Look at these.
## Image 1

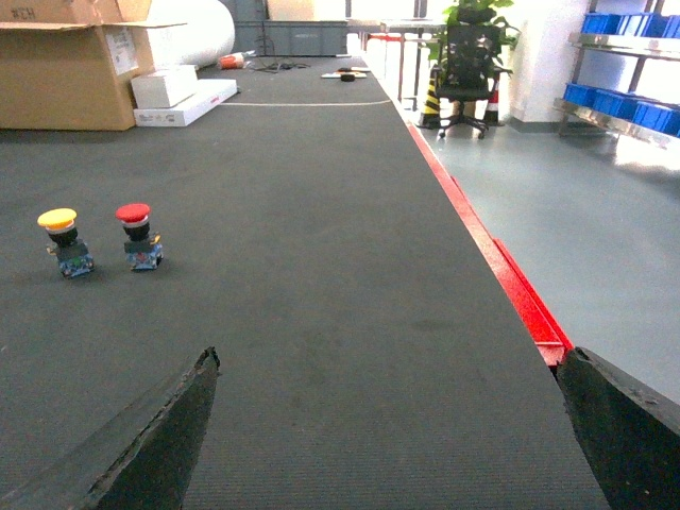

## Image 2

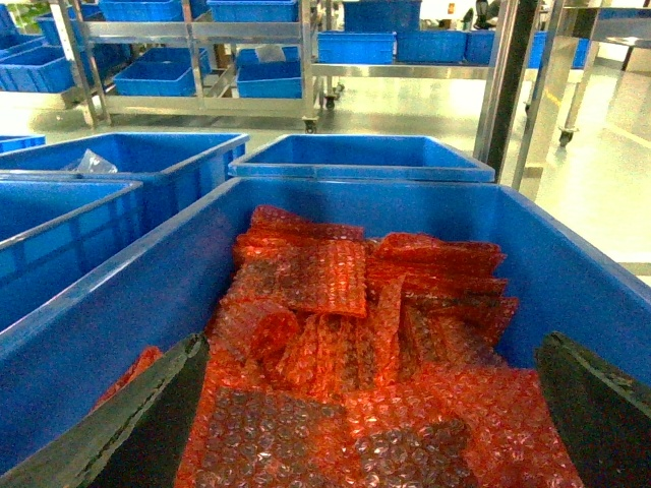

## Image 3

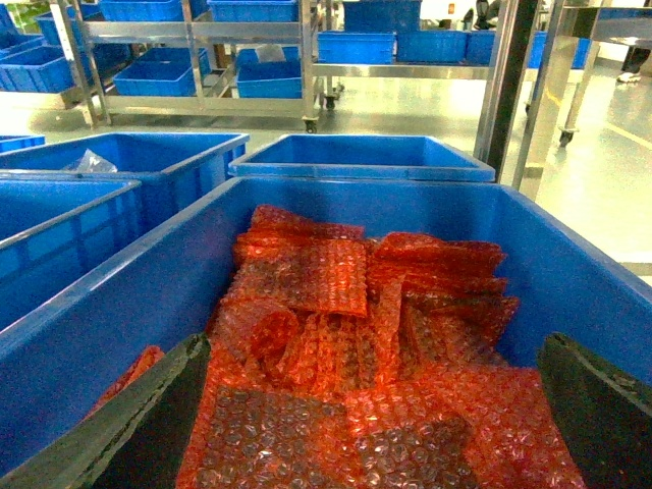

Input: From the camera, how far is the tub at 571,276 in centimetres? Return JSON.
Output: {"answer_cm": 32}
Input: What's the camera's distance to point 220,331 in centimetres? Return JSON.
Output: {"answer_cm": 35}
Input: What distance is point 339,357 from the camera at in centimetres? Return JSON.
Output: {"answer_cm": 32}
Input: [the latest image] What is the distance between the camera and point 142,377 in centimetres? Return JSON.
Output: {"answer_cm": 8}
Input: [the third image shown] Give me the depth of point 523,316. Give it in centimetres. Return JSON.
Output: {"answer_cm": 40}
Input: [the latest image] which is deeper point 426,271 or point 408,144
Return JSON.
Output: {"answer": "point 408,144"}
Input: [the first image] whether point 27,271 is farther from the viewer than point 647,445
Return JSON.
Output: {"answer": true}
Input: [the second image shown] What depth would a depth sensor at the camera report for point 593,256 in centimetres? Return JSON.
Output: {"answer_cm": 30}
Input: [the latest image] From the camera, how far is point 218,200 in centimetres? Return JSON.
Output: {"answer_cm": 44}
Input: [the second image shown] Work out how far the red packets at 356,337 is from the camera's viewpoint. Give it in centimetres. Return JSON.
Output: {"answer_cm": 36}
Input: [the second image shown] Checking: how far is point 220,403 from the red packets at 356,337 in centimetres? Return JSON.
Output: {"answer_cm": 15}
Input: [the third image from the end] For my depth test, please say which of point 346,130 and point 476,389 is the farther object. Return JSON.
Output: {"answer": "point 346,130"}
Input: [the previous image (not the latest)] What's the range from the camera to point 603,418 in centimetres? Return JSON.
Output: {"answer_cm": 8}
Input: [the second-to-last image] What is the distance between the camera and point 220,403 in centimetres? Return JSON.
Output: {"answer_cm": 24}
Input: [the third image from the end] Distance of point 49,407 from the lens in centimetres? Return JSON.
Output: {"answer_cm": 35}
